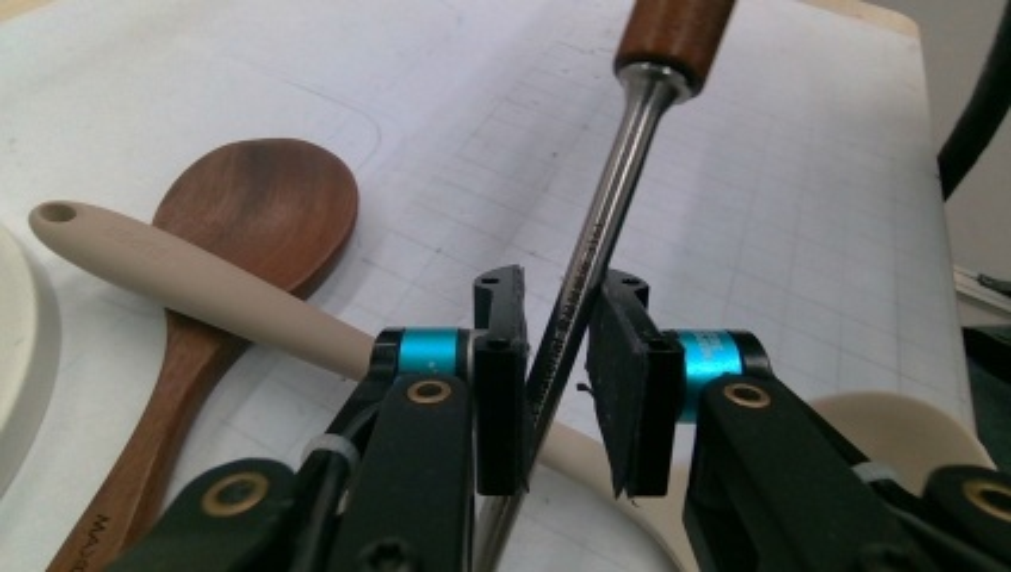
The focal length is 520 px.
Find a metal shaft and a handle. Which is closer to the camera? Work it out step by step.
Metal shaft: pixel (654, 84), depth ≈ 9.6 cm
Handle: pixel (118, 246), depth ≈ 16.5 cm
Comparison: 9.6 < 16.5
Closer: metal shaft
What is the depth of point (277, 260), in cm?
19.4
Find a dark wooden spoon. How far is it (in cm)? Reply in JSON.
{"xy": [261, 203], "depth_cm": 21.2}
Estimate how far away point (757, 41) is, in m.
0.377
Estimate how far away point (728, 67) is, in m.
0.347
